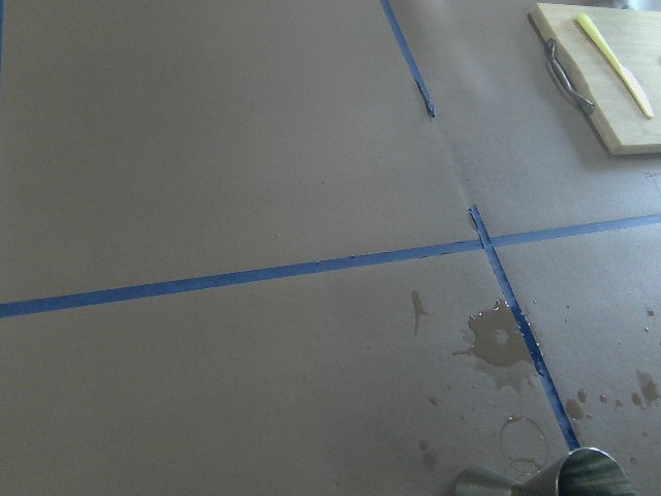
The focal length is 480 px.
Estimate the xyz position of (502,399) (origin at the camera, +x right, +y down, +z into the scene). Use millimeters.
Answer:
(137, 119, 383)

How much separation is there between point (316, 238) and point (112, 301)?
0.164m

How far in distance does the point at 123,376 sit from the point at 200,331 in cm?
5.8

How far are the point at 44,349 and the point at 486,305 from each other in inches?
13.45

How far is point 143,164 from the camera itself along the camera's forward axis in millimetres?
398

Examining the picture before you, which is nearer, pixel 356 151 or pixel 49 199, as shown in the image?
pixel 49 199

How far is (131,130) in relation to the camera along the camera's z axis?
0.410 metres

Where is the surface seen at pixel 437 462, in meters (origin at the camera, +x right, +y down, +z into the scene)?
(0.077, 0.154, 0.348)

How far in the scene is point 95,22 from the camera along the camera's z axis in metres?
0.453

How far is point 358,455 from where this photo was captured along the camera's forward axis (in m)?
0.337

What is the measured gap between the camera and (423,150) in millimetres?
483

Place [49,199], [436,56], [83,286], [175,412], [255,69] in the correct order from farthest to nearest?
1. [436,56]
2. [255,69]
3. [49,199]
4. [83,286]
5. [175,412]

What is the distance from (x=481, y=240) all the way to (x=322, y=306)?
17.2cm

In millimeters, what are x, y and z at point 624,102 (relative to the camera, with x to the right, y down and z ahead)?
(355, -179, 579)

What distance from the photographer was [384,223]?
1.414 feet

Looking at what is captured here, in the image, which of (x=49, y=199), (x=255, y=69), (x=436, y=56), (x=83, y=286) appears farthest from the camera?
(x=436, y=56)

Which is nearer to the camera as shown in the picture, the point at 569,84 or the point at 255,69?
the point at 255,69

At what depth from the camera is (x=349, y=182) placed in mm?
442

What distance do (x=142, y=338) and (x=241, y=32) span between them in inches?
12.96

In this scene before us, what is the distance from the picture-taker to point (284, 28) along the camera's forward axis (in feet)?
1.682

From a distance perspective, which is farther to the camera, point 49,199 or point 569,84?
point 569,84

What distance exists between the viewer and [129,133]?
0.408 metres

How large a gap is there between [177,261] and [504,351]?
276mm
